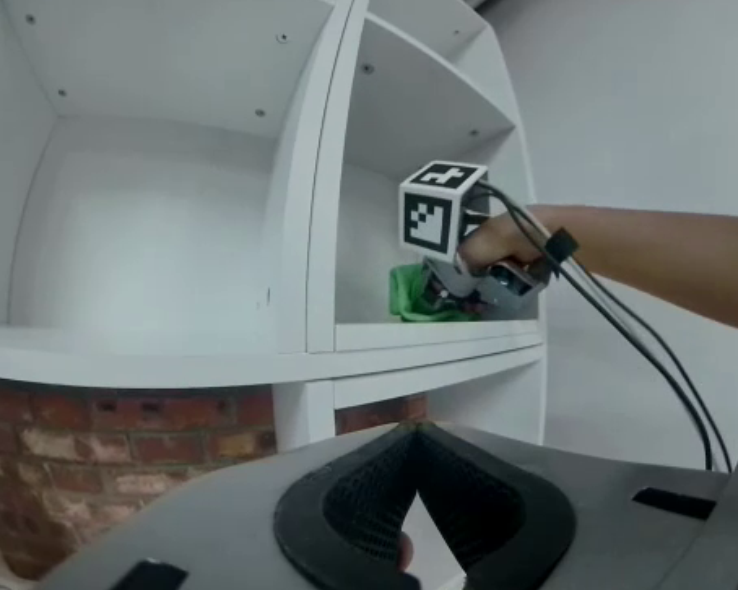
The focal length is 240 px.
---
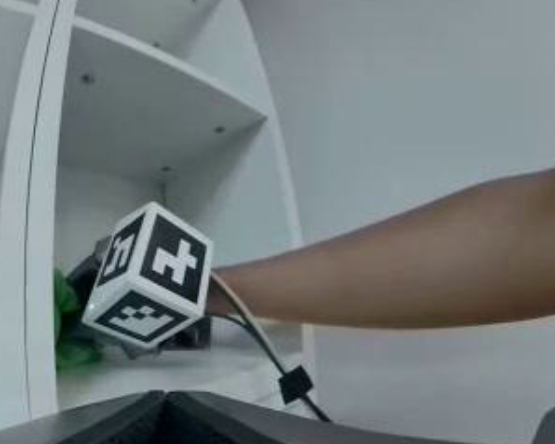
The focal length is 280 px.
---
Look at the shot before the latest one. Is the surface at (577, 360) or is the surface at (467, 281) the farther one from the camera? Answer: the surface at (577, 360)
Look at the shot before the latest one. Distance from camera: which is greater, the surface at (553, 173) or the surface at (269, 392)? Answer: the surface at (553, 173)
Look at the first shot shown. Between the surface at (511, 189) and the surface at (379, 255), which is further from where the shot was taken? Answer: the surface at (379, 255)
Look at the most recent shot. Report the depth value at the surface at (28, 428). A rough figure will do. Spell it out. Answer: forty-seven millimetres
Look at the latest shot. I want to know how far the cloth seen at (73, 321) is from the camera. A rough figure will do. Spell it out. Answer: two hundred five millimetres
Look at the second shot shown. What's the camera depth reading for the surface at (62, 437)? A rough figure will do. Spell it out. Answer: forty-seven millimetres
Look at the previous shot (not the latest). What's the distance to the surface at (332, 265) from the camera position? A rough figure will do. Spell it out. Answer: one hundred forty-two millimetres
